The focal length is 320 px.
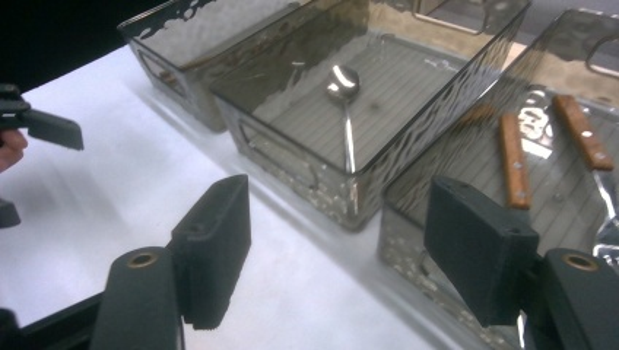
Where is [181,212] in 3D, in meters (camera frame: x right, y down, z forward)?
(-0.112, 0.033, 0.279)

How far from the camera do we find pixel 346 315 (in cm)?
21.2

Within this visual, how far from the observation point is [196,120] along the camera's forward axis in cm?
35.3

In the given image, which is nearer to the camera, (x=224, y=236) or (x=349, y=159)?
(x=224, y=236)

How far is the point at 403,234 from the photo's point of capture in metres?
0.180

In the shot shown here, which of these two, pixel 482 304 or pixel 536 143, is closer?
pixel 482 304

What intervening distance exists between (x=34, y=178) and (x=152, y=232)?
0.164 meters

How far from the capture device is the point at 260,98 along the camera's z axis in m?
0.305

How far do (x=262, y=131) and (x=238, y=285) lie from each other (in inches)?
4.48

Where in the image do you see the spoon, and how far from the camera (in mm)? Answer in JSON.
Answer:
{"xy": [343, 91], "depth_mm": 328}

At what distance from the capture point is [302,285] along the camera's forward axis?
0.228m

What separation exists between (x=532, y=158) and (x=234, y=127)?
10.11 inches

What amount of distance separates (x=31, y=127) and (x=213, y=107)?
0.468 ft

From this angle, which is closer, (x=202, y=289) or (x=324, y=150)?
(x=202, y=289)

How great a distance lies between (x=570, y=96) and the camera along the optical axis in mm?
292

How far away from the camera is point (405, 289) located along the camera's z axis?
0.714 ft

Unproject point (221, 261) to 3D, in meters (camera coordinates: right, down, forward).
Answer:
(-0.020, 0.020, 0.072)

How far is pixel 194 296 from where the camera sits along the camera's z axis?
6.9cm
